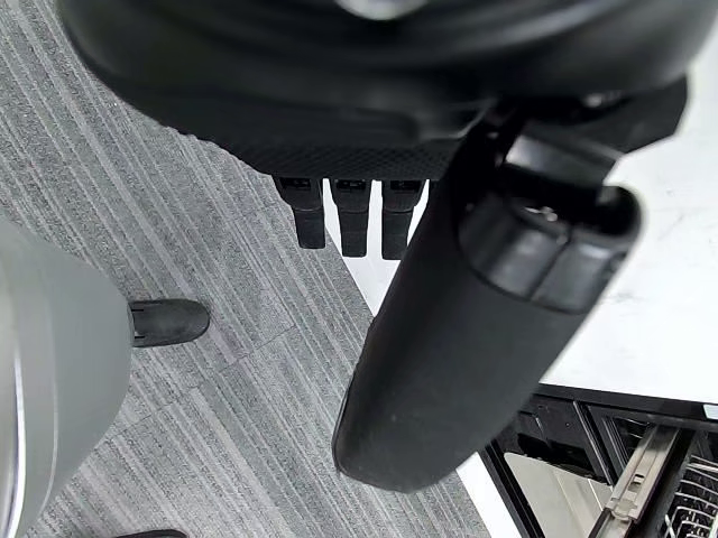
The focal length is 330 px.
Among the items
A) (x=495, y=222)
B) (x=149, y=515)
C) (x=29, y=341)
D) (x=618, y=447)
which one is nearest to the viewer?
(x=495, y=222)

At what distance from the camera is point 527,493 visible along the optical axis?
56.6 centimetres

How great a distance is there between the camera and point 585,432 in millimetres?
411

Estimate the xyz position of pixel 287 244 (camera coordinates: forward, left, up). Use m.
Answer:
(0.599, 0.158, 0.072)

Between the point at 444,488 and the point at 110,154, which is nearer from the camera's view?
the point at 110,154

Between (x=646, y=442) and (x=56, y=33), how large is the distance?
92.2 cm

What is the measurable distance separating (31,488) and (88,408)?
0.140 ft

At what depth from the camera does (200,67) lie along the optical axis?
0.04m

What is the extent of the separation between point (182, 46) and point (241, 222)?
0.57 metres

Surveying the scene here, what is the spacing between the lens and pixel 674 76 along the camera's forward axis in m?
0.04

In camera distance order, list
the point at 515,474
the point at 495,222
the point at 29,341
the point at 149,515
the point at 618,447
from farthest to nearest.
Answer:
the point at 515,474
the point at 149,515
the point at 618,447
the point at 29,341
the point at 495,222

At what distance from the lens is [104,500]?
17.52 inches

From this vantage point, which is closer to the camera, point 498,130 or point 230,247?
point 498,130

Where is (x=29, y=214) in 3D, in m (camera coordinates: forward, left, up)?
(0.440, 0.462, 0.093)

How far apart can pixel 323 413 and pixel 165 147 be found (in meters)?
0.51

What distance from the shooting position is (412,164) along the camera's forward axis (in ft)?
0.25

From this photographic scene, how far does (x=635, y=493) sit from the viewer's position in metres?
0.30

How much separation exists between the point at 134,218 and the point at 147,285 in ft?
0.34

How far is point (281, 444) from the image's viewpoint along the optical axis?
1.811 feet

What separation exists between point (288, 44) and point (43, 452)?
7.89 inches

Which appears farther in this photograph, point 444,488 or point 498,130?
point 444,488

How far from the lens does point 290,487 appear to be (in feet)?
1.81

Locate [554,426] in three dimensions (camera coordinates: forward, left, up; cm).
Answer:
(44.6, -23.8, -18.8)
